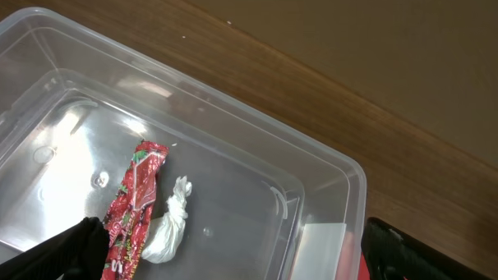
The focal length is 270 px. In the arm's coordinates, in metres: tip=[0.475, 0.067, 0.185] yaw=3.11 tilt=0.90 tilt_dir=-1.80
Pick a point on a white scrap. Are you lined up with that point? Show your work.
White scrap: at (168, 231)
Where the gripper would land if lowered vertically: (188, 248)
Gap right in the picture ≈ -0.021 m
Gap up in the picture ≈ 0.013 m
Picture right, in the arm's axes = (cos(yaw), sin(yaw)) = (cos(3.11), sin(3.11)) = (-1.000, 0.032)
Picture up, in the arm's axes = (-sin(yaw), cos(yaw)) = (-0.032, -1.000)
Move = gap right × picture right + gap up × picture up = -0.021 × (-1.000, 0.032) + 0.013 × (-0.032, -1.000) = (0.021, -0.014) m
New position = tip + move = (0.475, 0.067) + (0.021, -0.014) = (0.496, 0.053) m
Length of the move = √(0.021² + (-0.014)²) = 0.025 m
Lined up (within 0.02 m)? 0.025 ≥ 0.02, so no
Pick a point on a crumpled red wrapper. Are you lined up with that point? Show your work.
Crumpled red wrapper: at (136, 198)
Where the gripper would land if lowered vertically: (188, 248)
Gap right in the picture ≈ -0.053 m
Gap up in the picture ≈ 0.042 m
Picture right, in the arm's axes = (cos(yaw), sin(yaw)) = (cos(3.11), sin(3.11)) = (-1.000, 0.032)
Picture up, in the arm's axes = (-sin(yaw), cos(yaw)) = (-0.032, -1.000)
Move = gap right × picture right + gap up × picture up = -0.053 × (-1.000, 0.032) + 0.042 × (-0.032, -1.000) = (0.052, -0.044) m
New position = tip + move = (0.475, 0.067) + (0.052, -0.044) = (0.527, 0.023) m
Length of the move = √(0.052² + (-0.044)²) = 0.068 m
Lined up (within 0.02 m)? 0.068 ≥ 0.02, so no
